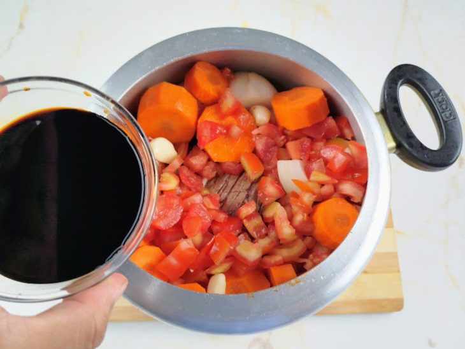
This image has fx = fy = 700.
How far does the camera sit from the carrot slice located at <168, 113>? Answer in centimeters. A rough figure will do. 59 centimeters
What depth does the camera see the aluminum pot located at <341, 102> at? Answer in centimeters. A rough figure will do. 59 centimeters
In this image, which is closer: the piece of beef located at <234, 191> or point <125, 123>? point <125, 123>
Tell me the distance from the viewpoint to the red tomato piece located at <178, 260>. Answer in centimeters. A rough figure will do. 55 centimeters
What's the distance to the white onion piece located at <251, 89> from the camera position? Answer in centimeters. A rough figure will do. 61 centimeters
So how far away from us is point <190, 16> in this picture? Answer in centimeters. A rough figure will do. 76 centimeters
